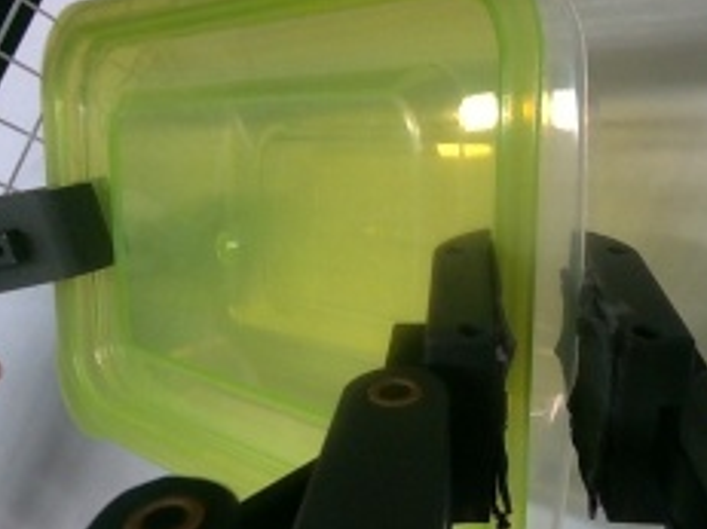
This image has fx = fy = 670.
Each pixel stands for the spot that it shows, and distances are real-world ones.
Going straight from the point at column 457, row 50 to the point at column 601, row 432 covers 0.08 m.
Between the point at column 390, row 188 and the point at column 218, row 68, the nearer to the camera turns out to be the point at column 390, row 188.
The camera sees the point at column 457, row 50 at a depth of 0.13 m.
From the camera's viewpoint, the farther of the point at column 601, row 432 and the point at column 417, row 7 is the point at column 417, row 7.
In the real scene, the point at column 390, row 188 and the point at column 218, row 68 are separated by 0.06 m, point to point.
The distance between the lens and the point at column 622, row 25 is 0.17 m.
From the lens, the point at column 209, row 524 is about 0.06 m away.
